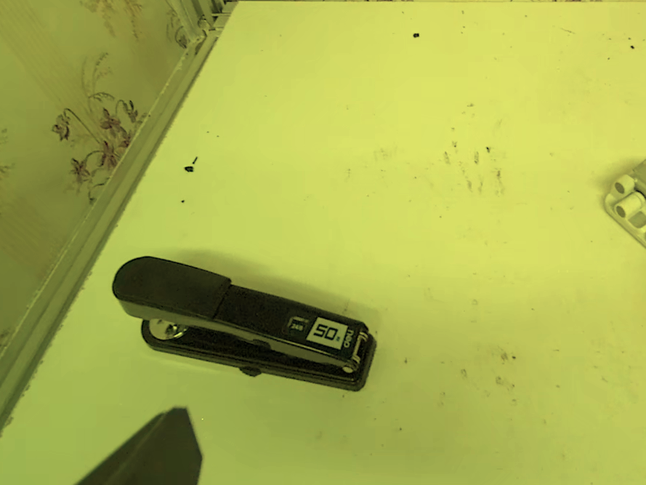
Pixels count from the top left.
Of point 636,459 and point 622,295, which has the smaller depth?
point 636,459
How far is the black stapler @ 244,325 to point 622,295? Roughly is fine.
approximately 237 millimeters
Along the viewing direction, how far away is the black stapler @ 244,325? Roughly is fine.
approximately 305 millimeters
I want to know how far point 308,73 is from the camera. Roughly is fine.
approximately 496 millimeters
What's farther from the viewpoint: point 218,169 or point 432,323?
point 218,169
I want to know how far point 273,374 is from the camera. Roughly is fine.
approximately 330 millimeters
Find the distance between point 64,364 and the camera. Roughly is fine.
approximately 375 millimeters
